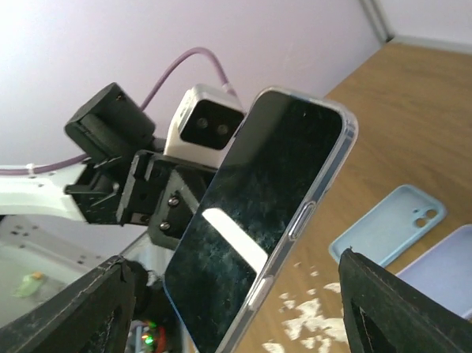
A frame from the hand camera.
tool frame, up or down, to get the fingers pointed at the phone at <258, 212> down
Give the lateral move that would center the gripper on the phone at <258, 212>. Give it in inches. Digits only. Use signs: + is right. 0.4
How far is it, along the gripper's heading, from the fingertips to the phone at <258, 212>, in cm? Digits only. 6.2
